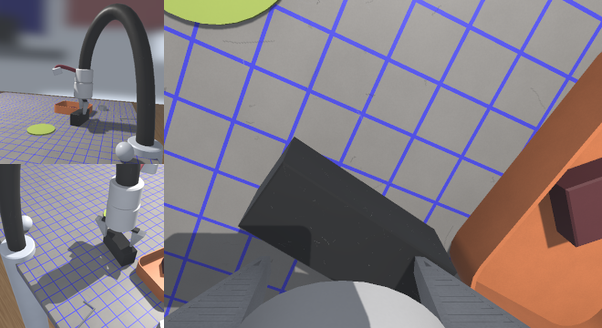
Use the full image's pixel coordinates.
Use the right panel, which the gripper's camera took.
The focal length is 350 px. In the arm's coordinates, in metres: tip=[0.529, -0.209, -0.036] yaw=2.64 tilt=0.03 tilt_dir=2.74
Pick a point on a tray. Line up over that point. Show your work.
Tray: at (536, 250)
Going straight down, the gripper lands at: (342, 263)
Gap right in the picture ≈ 0.120 m
Gap up in the picture ≈ -0.020 m, after correcting for the viewing angle (in raw pixels, the point is above the landing spot)
Picture right, in the arm's axes = (cos(yaw), sin(yaw)) = (cos(2.64), sin(2.64)) = (-0.877, 0.481)
Picture up, in the arm's axes = (-sin(yaw), cos(yaw)) = (-0.481, -0.877)
Move = gap right × picture right + gap up × picture up = 0.120 × (-0.877, 0.481) + (-0.020) × (-0.481, -0.877) = (-0.096, 0.075) m
Goal = tip + move = (0.529, -0.209) + (-0.096, 0.075) = (0.433, -0.134) m
Length of the move = √((-0.096)² + 0.075²) = 0.122 m
Lined up before the move (within 0.02 m)? 0.122 ≥ 0.02, so no
